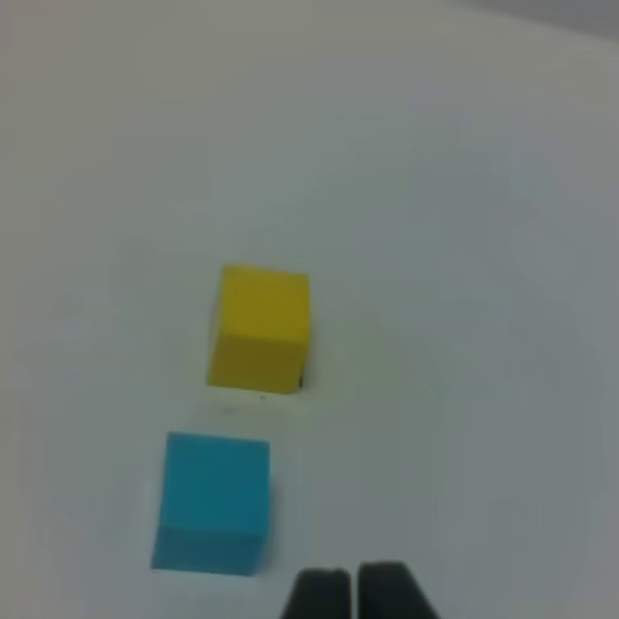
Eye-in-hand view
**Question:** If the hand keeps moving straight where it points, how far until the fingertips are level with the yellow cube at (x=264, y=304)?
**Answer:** Roughly 29.4 cm.

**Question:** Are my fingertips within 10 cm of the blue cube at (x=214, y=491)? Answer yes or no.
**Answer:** no

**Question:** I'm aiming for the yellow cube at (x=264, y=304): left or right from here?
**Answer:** From what I can see, left.

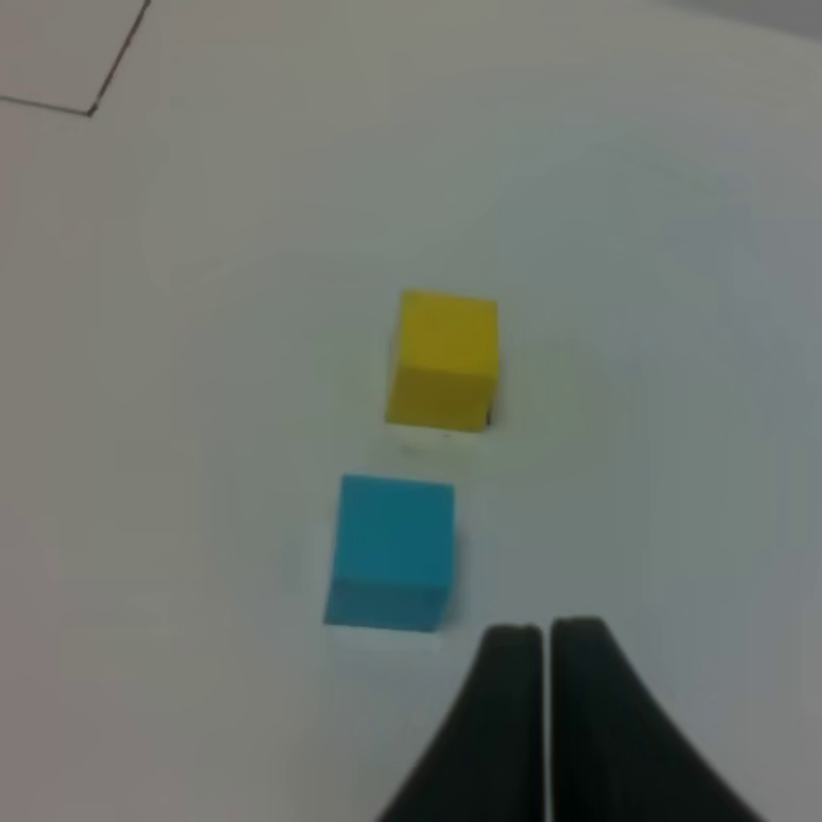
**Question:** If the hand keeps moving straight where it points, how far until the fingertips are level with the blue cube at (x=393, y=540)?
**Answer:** Roughly 21.4 cm.

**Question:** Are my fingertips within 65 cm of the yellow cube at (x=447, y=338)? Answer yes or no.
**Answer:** yes

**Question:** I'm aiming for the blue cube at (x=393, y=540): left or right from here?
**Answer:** From what I can see, left.

